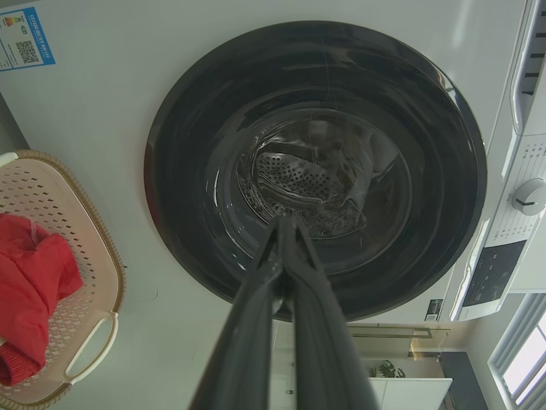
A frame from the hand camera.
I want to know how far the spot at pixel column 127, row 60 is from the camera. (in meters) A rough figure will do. 0.37 m.
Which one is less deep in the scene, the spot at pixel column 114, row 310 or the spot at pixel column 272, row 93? The spot at pixel column 272, row 93.
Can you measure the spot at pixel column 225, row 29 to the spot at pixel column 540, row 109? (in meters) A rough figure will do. 0.43 m.
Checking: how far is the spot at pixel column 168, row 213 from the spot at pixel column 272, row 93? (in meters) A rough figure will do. 0.23 m.
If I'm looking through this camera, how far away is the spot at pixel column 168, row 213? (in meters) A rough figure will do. 0.43 m.
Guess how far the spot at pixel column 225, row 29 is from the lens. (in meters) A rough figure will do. 0.35 m.
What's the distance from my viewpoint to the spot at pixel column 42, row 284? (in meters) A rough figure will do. 0.40 m.
